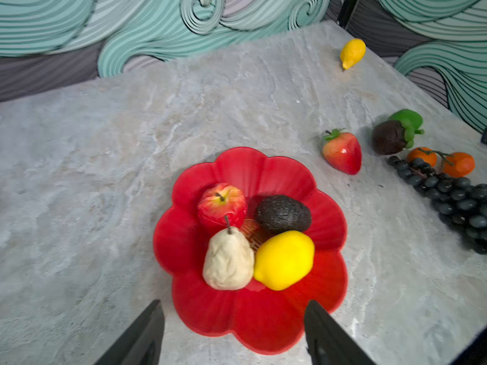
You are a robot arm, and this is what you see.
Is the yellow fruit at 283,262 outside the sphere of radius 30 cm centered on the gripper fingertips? nope
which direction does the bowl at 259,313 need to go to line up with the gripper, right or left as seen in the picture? left
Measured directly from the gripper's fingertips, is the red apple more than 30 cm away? nope
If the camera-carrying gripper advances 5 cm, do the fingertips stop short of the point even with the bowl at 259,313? yep
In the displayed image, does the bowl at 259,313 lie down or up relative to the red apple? down
